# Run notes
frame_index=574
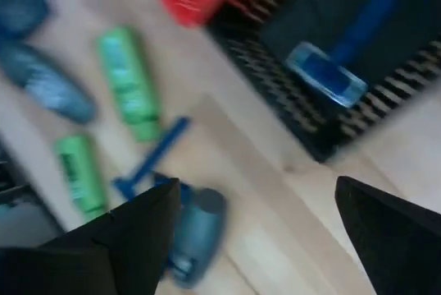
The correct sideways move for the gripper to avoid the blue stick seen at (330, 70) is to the left.
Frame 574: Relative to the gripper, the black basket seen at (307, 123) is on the right.
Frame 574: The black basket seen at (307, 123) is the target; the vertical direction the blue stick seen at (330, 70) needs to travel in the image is down.
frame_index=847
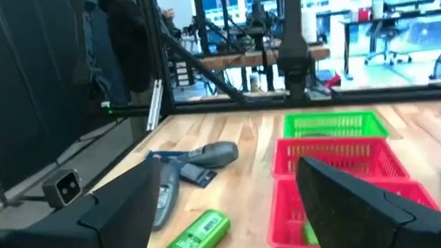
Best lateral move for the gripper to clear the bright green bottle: right.
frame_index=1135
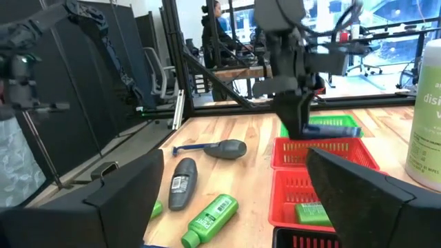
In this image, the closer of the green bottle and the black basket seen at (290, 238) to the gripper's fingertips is the black basket.
